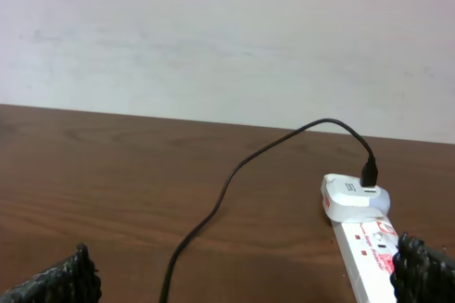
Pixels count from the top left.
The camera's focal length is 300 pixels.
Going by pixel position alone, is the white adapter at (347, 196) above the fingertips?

yes

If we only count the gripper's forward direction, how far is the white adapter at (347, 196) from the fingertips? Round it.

21 cm

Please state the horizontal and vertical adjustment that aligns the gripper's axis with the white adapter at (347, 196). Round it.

right by 12 cm, down by 10 cm

